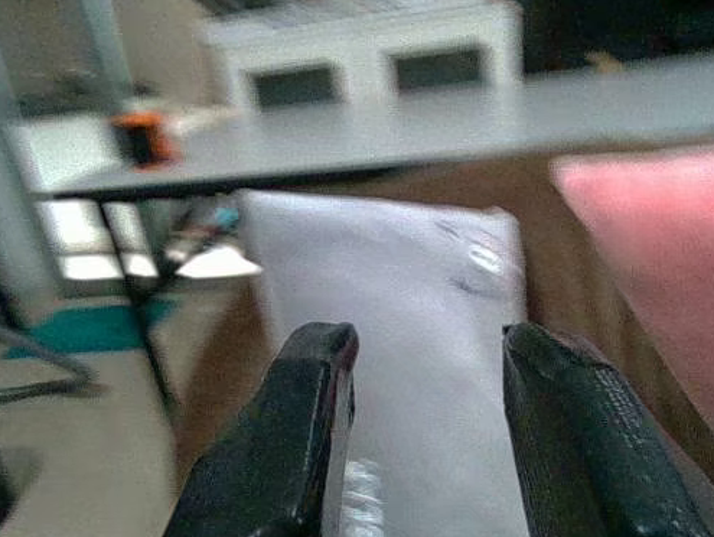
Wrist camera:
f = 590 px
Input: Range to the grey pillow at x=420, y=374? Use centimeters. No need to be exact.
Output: 45 centimeters from the camera.
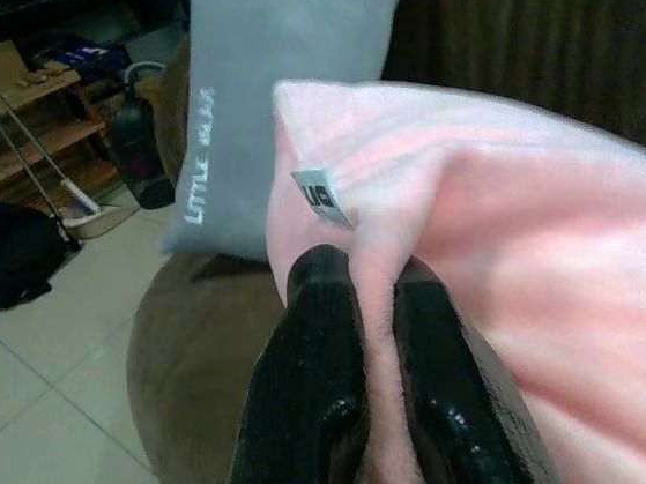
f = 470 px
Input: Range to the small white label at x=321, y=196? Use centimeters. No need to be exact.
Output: 10 centimeters from the camera.
